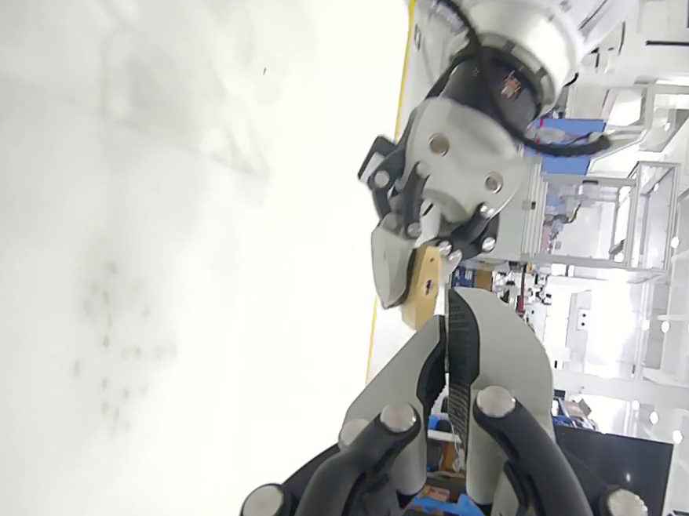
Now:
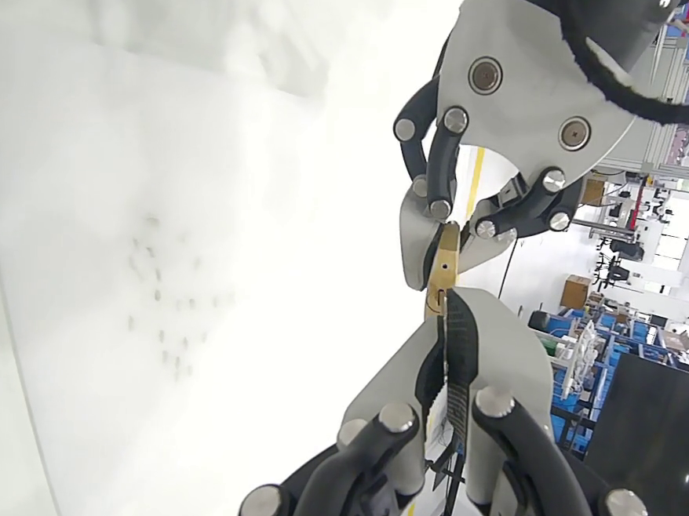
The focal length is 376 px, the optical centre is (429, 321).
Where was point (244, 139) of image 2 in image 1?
[199, 206]
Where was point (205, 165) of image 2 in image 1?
[165, 224]
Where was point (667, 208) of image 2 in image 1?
[547, 293]
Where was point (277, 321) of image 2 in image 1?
[217, 378]
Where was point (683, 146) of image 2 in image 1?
[550, 239]
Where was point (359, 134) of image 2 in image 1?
[294, 212]
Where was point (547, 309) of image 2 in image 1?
hidden
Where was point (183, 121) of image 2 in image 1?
[149, 185]
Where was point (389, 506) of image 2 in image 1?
on the gripper
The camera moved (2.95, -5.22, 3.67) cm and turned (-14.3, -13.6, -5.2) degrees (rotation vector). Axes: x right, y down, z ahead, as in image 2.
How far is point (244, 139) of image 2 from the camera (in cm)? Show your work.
In image 1: (199, 206)
Lens distortion: too large to triangulate
Depth by eye ≈ 26.5 cm
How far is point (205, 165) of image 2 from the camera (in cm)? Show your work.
In image 1: (165, 224)
Lens distortion: too large to triangulate
Depth by eye ≈ 24.8 cm
